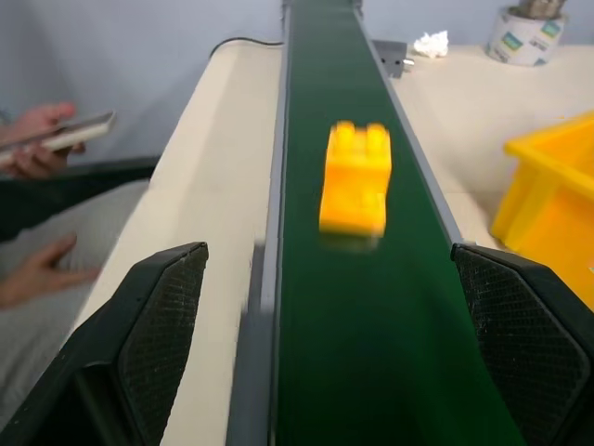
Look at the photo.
Operator: Point [491, 353] closer than 0.05 metres to the lens?
Robot: no
Operator: Given point [268, 265] and point [499, 284], return the one farther from the camera.
Robot: The more distant is point [268, 265].
Operator: Tell me the distance from the viewpoint to point [520, 271].
Robot: Looks like 0.075 metres.
Operator: Give the depth of point [498, 260] relative to the camera.
Robot: Estimated at 0.082 metres.
Operator: Distance of point [97, 315] from the lens?
Robot: Close to 0.065 metres.
Operator: For this image, determine the depth of point [156, 404].
Robot: The camera is 0.067 metres from point [156, 404].
Operator: What distance is there between point [499, 284] and point [498, 260]?
Robot: Close to 0.006 metres.
Operator: Find the distance between point [97, 315] and point [520, 271].
Robot: Close to 0.082 metres.
